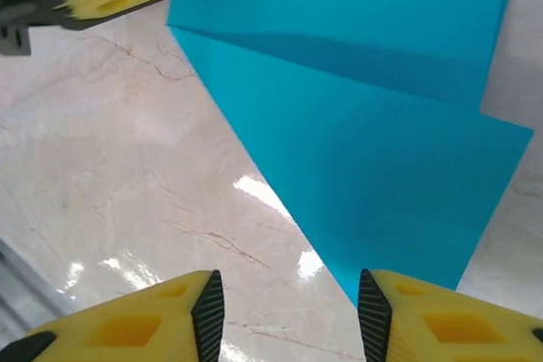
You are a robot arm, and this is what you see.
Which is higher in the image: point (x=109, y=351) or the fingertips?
the fingertips
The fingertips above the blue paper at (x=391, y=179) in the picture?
no
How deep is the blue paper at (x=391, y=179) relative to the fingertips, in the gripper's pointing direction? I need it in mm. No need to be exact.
about 31 mm
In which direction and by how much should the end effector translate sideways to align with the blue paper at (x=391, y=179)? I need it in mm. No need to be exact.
30 mm right
